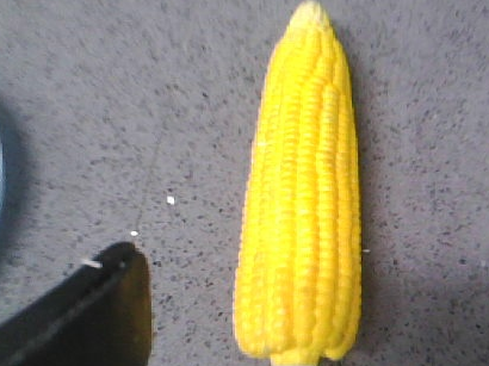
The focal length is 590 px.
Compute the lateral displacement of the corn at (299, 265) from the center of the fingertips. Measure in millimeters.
Left by 15 millimeters
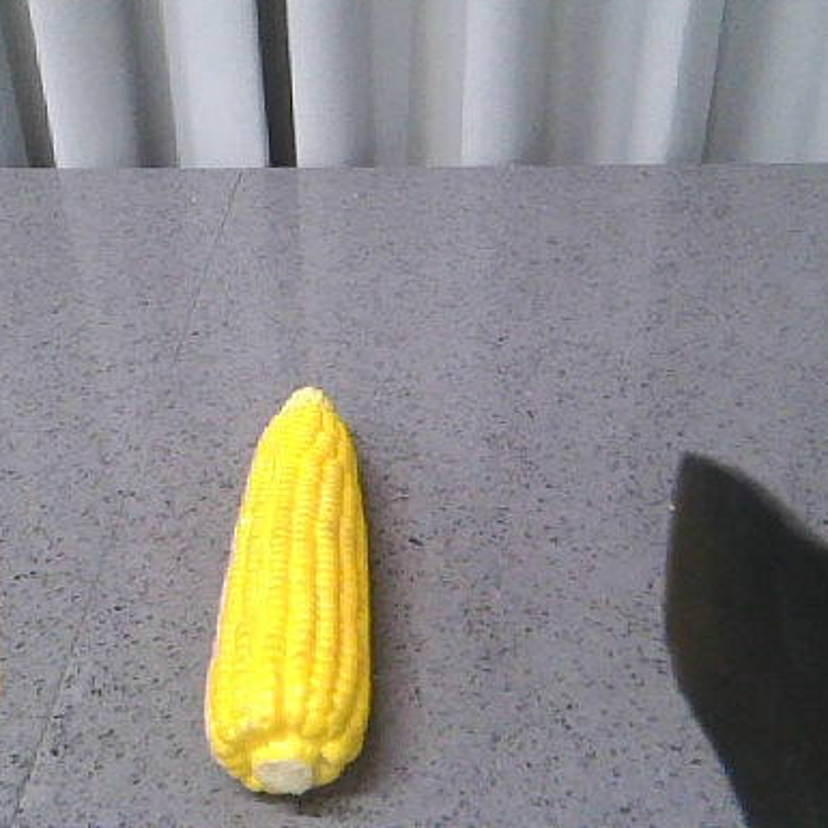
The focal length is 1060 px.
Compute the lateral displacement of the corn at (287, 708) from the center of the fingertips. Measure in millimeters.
Left by 12 millimeters
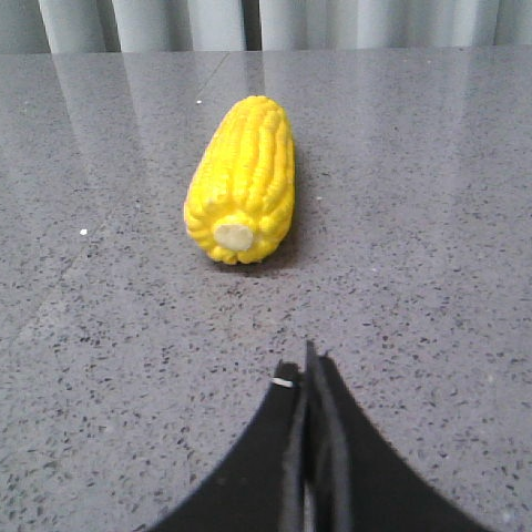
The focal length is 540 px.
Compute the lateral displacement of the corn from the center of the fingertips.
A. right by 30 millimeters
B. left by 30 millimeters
B
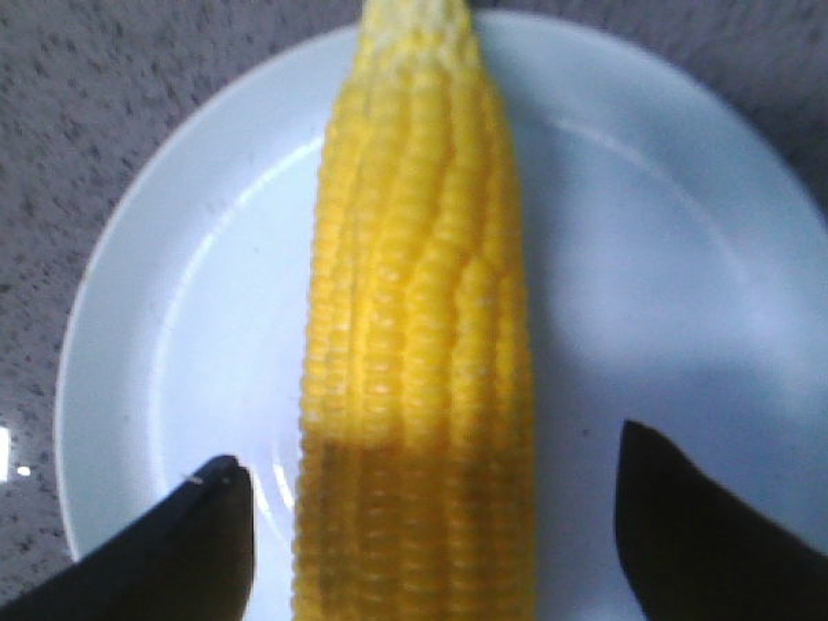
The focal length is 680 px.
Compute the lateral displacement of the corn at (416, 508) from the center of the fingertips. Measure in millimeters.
Left by 4 millimeters
